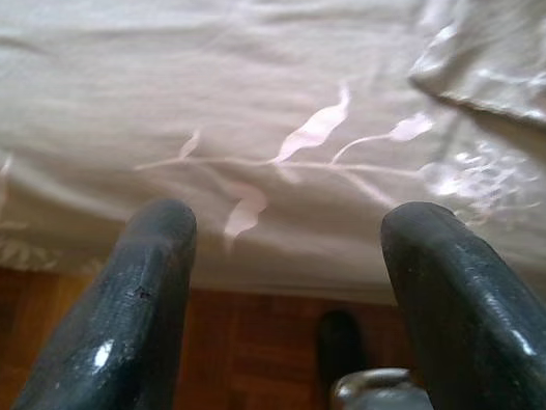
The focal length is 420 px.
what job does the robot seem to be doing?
probably handling or folding cloth
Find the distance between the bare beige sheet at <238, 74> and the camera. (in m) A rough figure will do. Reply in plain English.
The z-distance from the camera to the bare beige sheet at <238, 74> is 0.29 metres.
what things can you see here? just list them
patterned beige cloth, gripper fingers, reddish-brown floor, shiny metallic piece
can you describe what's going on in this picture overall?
two dark, shiny gripper fingers are held open in front of a beige cloth with a pale leaf and flower pattern. the cloth hangs over a reddish-brown floor, and another bit of fabric with a decorated edge lies at the top right. a dark shape and a shiny metallic piece show near the bottom.
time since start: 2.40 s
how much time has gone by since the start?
it's been 2.40 s since the start.
